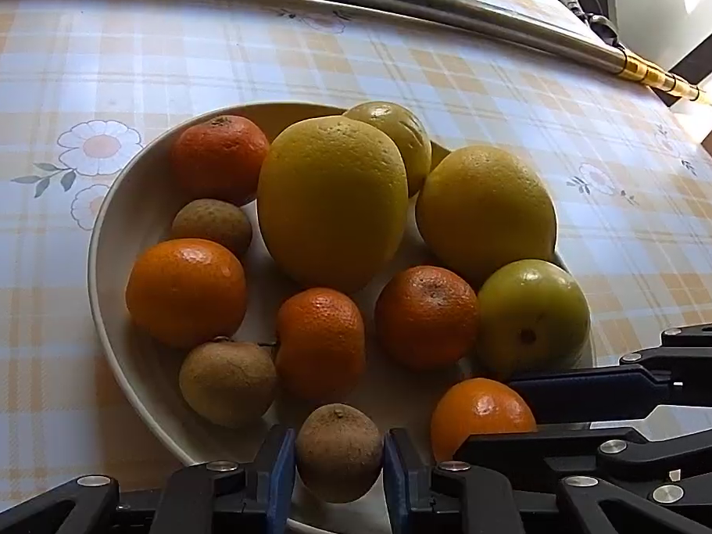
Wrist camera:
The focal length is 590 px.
Can you estimate how wide the brown kiwi at pixel [227, 381] actually is? Measure in centimetres. Return JSON. -> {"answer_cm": 2.9}
Give me the depth of the small brown fruit at pixel [339, 442]. Measure in centimetres. Return JSON. -> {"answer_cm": 14.5}
ok so the pale round plate and the brown kiwi at pixel [227, 381], which one is further away from the camera in this shot
Return JSON. -> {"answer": "pale round plate"}
